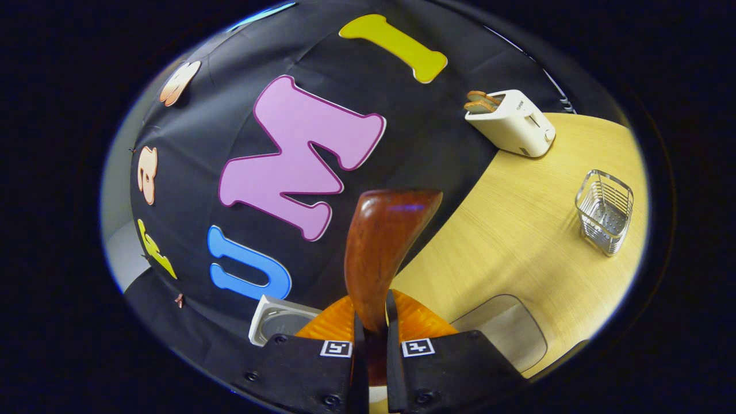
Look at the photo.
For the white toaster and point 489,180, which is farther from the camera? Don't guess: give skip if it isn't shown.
point 489,180

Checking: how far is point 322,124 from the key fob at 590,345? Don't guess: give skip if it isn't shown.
skip

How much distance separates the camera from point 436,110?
36.6 centimetres

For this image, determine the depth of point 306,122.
32.2 centimetres

